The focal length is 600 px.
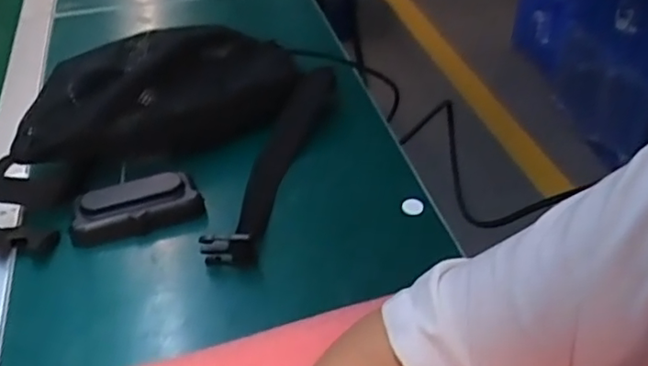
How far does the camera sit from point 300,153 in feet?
1.817

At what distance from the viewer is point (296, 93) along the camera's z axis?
59.2 centimetres

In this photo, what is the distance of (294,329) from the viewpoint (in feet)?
1.349

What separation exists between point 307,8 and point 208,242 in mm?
486

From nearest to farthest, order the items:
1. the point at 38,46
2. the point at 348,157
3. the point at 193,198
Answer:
the point at 193,198
the point at 348,157
the point at 38,46

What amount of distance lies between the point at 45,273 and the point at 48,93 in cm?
18.4

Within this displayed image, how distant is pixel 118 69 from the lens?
0.582 metres

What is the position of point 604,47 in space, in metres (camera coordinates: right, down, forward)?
(0.615, -0.297, 1.316)

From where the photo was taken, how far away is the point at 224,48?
0.576m

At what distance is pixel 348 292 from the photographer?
47.8 centimetres

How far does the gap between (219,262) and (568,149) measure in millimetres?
1362

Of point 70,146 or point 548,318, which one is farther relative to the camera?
point 70,146

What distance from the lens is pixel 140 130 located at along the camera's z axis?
543mm

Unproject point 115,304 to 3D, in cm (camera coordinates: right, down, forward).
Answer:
(-15.5, 9.1, 44.6)

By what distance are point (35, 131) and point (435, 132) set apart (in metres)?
0.362

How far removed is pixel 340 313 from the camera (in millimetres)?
420

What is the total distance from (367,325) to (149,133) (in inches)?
11.52

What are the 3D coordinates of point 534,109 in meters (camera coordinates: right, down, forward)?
(0.541, -0.187, 1.540)

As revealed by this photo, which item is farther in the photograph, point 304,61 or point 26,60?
point 26,60

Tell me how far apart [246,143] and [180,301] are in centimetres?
17.9

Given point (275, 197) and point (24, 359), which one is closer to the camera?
point (24, 359)

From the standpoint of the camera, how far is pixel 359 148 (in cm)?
56.4

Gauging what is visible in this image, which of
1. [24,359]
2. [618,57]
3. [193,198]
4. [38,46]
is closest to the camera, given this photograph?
[24,359]
